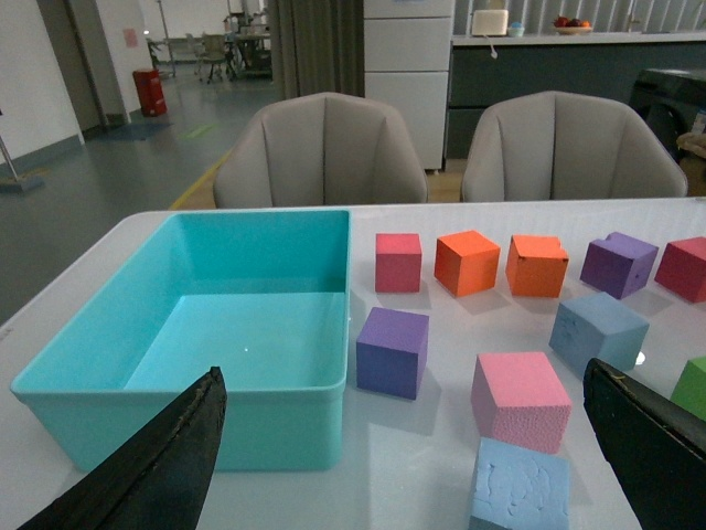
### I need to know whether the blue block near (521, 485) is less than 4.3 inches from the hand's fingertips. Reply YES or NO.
NO

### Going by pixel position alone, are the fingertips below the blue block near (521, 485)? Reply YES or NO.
NO

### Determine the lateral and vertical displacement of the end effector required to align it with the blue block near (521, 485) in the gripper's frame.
right by 3.8 inches, down by 7.3 inches

